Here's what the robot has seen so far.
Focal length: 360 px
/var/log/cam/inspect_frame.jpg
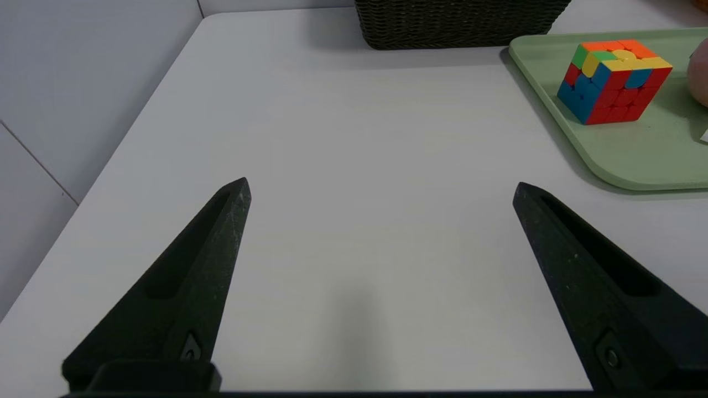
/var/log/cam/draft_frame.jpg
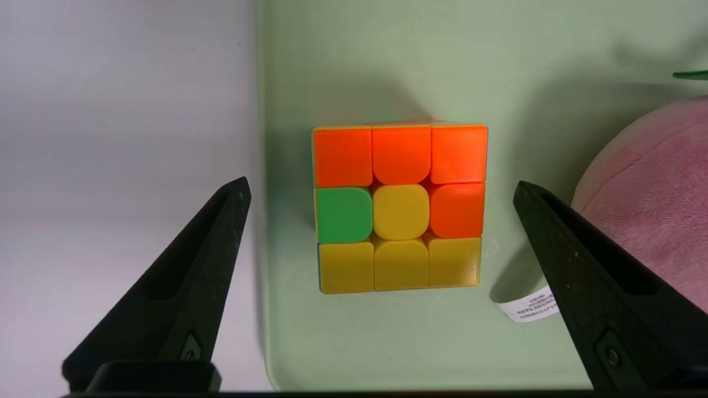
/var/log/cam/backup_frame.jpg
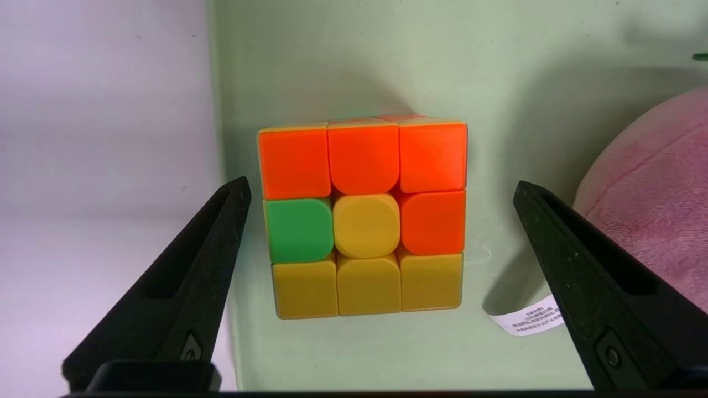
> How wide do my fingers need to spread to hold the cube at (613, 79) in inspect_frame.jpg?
Probably around 80 millimeters.
